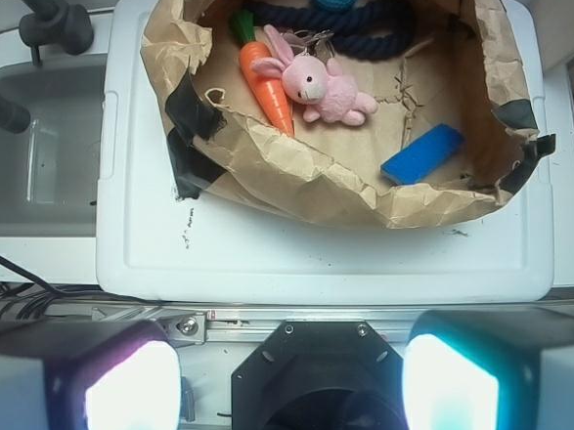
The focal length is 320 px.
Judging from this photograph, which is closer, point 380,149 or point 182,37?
point 182,37

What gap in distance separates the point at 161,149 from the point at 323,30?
0.18m

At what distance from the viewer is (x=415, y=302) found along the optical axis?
0.28 metres

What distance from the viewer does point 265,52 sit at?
0.27 metres

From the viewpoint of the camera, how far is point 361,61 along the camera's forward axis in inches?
11.88

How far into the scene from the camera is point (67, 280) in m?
0.28

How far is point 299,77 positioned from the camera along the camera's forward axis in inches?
10.05

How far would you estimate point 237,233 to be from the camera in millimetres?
286

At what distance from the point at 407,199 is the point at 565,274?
0.738 feet

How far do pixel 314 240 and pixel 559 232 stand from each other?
0.23 metres

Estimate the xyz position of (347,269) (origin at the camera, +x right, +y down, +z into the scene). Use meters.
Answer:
(0.053, 0.048, 0.283)

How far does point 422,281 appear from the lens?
282mm

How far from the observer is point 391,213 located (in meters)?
0.18

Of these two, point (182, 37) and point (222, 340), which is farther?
point (222, 340)

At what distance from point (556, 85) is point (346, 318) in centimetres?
30.4

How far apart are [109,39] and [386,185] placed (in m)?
0.30

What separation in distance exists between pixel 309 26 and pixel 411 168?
15.2 cm

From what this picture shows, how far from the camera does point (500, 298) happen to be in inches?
11.05

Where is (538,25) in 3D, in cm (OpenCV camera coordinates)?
(24.8, -18.7, 29.5)

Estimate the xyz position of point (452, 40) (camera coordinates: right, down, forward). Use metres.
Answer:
(0.152, -0.161, 0.291)

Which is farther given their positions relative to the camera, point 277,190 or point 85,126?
point 85,126
